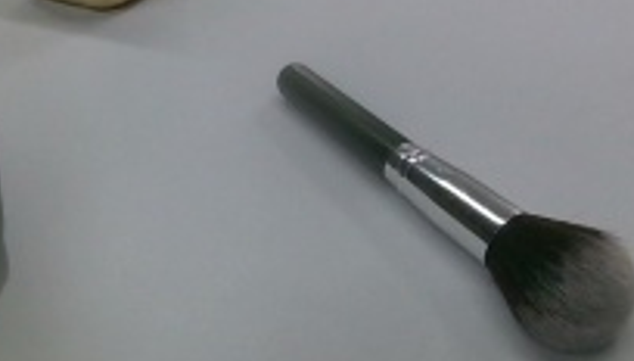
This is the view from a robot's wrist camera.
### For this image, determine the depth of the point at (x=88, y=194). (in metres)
I'd estimate 0.252 m.

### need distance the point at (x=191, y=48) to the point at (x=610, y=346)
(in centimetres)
Best guess: 23.1 cm.

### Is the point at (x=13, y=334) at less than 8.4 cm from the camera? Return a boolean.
False

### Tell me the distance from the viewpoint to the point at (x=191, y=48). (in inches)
It's 13.3 in away.

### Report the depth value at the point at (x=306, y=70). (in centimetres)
Maybe 29.2 cm.

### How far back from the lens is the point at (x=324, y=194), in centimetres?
Its depth is about 25.0 cm.

